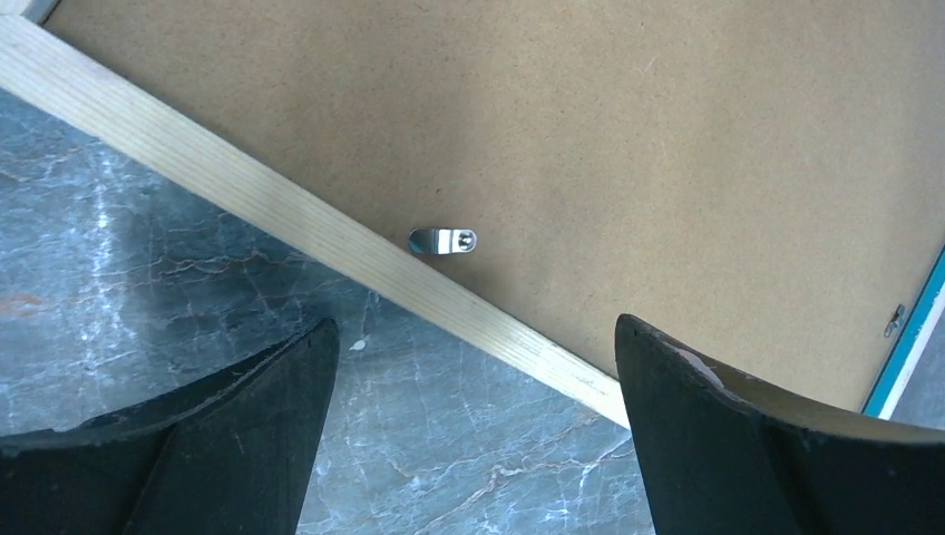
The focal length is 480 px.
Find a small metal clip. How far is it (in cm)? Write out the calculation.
Position in the image: (442, 241)
Edges: (409, 242), (477, 239)
Apparent span = sqrt((477 - 409)^2 + (242 - 239)^2) = 68 px
True span ≈ 2.3 cm
Distance from the camera = focal length * true span / apparent span = 480 * 2.3 / 68 = 16.2 cm
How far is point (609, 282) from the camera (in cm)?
19.1
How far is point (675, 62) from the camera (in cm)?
18.1
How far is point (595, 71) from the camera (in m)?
0.168
